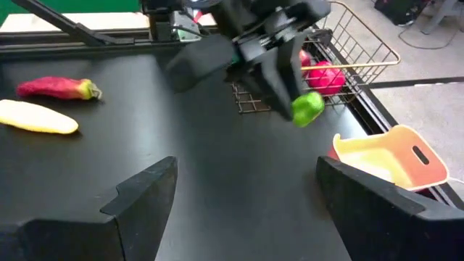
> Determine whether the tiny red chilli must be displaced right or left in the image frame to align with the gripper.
right
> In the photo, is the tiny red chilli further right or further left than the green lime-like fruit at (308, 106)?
left
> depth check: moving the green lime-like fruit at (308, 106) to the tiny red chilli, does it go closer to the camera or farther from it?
farther
